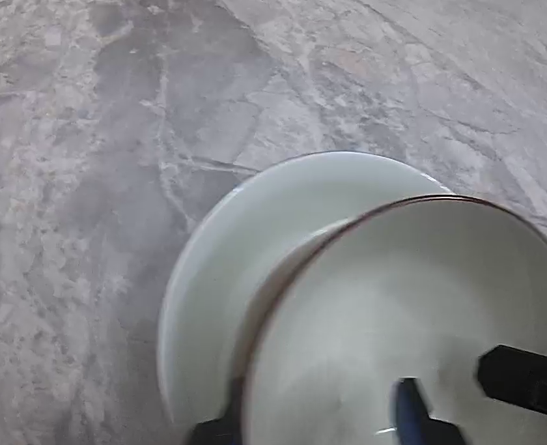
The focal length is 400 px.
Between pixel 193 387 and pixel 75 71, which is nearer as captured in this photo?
pixel 193 387

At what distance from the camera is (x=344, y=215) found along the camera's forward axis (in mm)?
164

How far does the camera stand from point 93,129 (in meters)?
0.20

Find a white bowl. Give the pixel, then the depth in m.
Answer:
(403, 327), 0.127 m

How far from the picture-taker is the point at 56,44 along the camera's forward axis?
0.21 metres

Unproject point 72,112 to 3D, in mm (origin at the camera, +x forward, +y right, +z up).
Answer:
(200, -113, 65)

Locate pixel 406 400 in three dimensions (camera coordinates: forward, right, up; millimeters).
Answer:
(95, 35, -47)

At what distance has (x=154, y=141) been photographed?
206 mm

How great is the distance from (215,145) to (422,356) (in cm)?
14.8

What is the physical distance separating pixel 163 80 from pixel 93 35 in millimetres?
63

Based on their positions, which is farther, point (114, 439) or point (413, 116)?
point (413, 116)

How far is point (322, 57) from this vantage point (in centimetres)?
25.0

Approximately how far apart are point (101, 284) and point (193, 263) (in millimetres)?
73

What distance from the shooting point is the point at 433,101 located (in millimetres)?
265

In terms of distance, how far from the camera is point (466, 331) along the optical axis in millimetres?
129

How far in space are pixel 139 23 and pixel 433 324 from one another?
0.784 feet

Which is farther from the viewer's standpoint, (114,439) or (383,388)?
(114,439)

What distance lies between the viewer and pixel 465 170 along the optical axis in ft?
0.83
